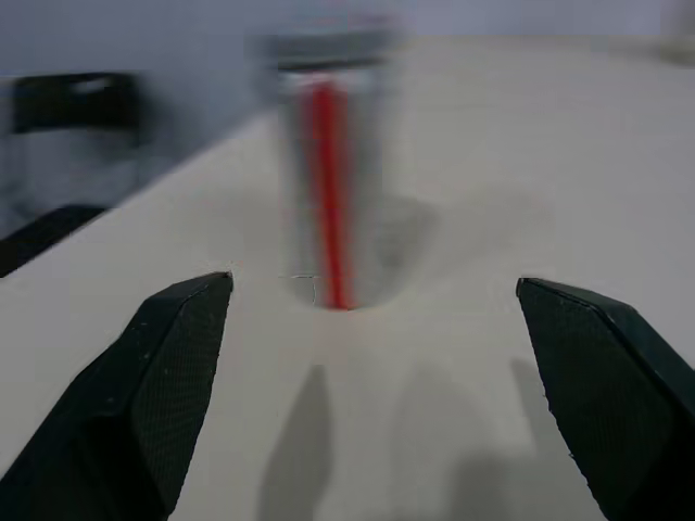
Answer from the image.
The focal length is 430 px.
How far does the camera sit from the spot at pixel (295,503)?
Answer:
Looks like 13.0 cm.
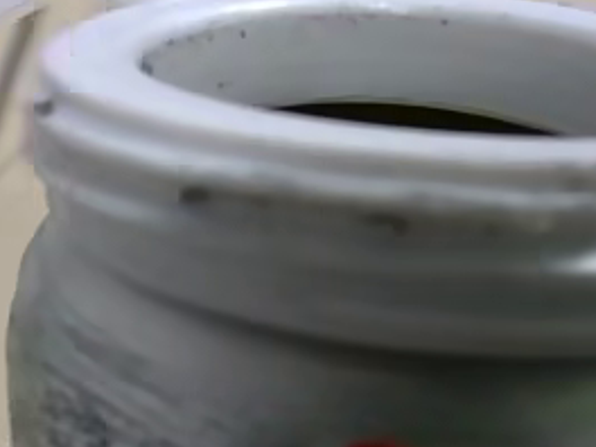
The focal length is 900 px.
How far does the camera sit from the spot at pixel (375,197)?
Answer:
Looks like 6.0 cm.
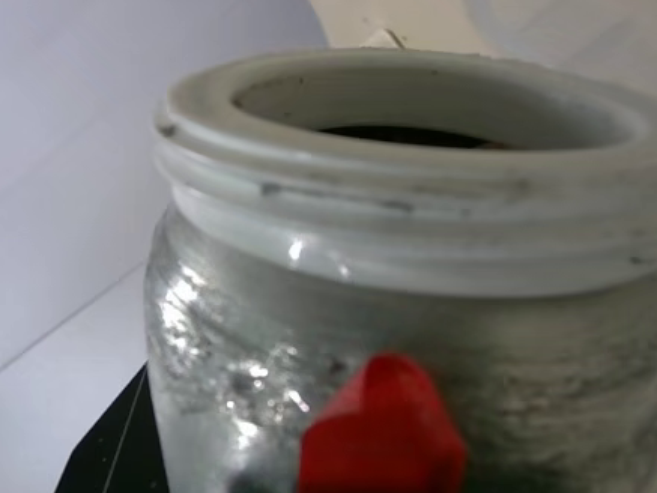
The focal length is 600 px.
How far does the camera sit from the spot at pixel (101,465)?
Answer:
Looks like 6.1 cm.
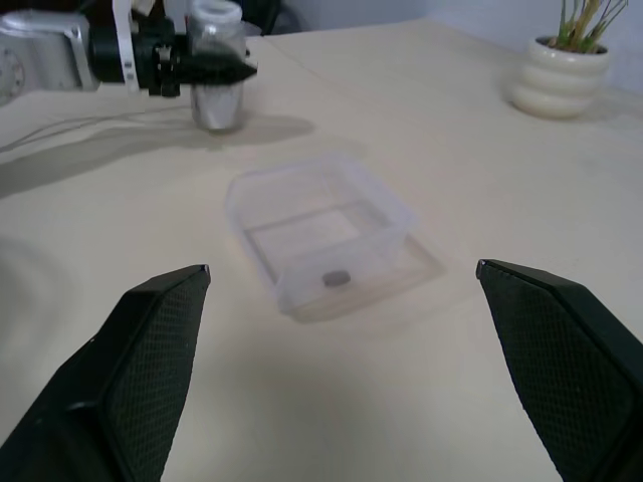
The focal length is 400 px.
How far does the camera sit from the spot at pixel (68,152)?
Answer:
Looks like 40.6 cm.
